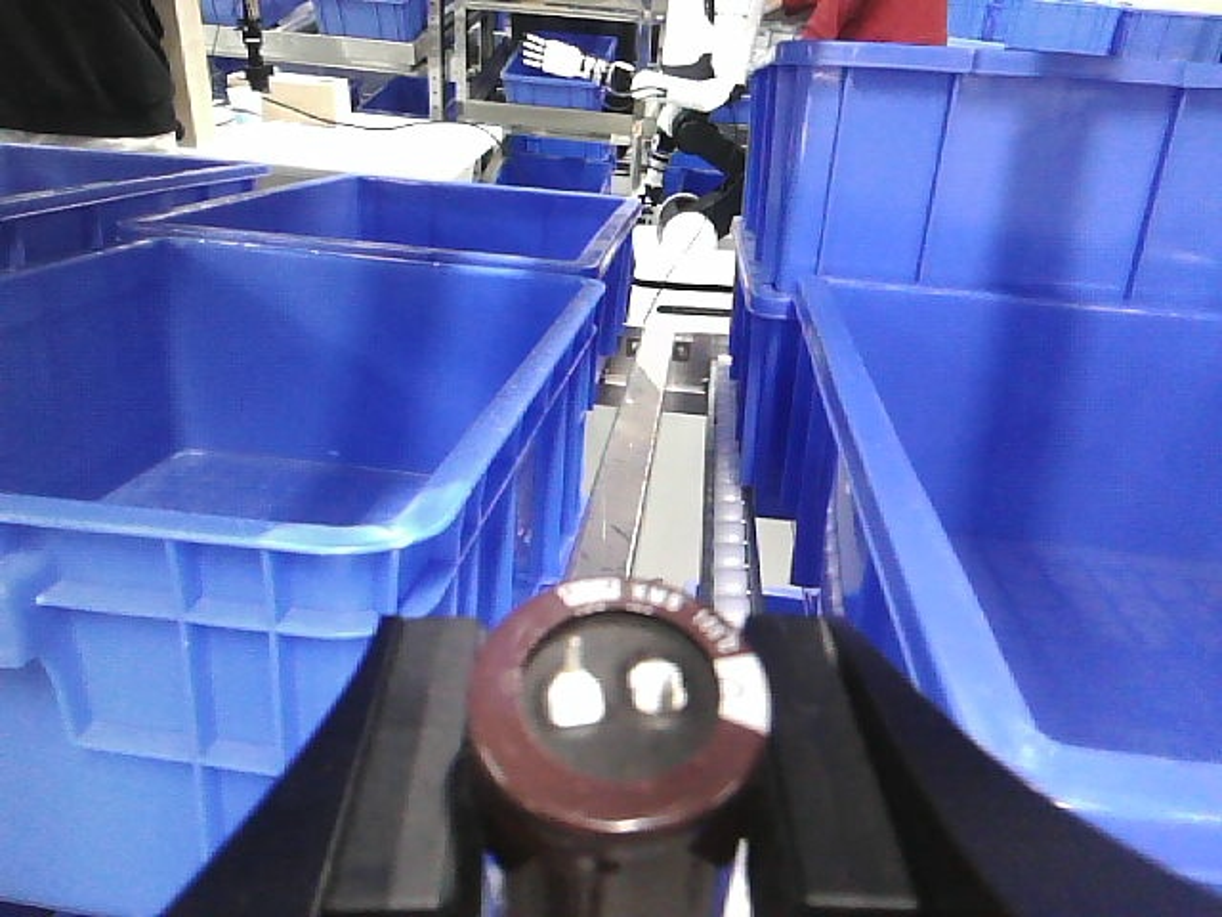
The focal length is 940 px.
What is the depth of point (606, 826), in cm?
7.4
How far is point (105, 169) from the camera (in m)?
1.013
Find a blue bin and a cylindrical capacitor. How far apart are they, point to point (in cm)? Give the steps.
Blue bin: pixel (273, 447), depth ≈ 68.4 cm
Cylindrical capacitor: pixel (621, 711), depth ≈ 8.4 cm
Offset across the image ≈ 24.2 cm
Depth offset = 68.4 - 8.4 = 60.0 cm
Straight-line distance = √(offset across the image² + depth offset²) = √(24.2² + 60.0²) = 64.7 cm
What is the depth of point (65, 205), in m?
0.729
